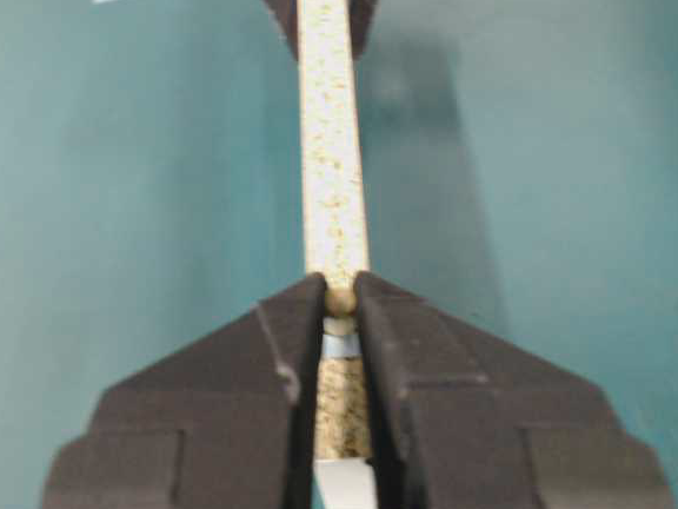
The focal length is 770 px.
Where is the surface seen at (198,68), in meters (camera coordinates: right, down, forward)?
(-0.056, -0.073, 0.303)

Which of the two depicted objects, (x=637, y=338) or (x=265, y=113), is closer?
(x=637, y=338)

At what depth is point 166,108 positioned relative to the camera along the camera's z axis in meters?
0.29

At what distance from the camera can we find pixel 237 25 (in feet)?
1.02

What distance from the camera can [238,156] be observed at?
10.92 inches

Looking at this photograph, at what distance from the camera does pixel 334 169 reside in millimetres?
169

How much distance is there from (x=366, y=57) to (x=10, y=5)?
167mm

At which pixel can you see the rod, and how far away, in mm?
(339, 296), 158 mm

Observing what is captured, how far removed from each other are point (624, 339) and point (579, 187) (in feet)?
0.18

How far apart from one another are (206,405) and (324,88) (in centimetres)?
11.1

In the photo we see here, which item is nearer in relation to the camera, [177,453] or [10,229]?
[177,453]

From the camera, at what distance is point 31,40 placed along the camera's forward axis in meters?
0.33

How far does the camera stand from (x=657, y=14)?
284 mm

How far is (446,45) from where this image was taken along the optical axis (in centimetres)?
29.1

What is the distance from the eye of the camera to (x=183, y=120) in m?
0.29

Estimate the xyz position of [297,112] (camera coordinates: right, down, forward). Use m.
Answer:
(-0.016, -0.053, 0.284)

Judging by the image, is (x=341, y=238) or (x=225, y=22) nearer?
(x=341, y=238)

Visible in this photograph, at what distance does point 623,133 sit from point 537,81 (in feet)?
0.12
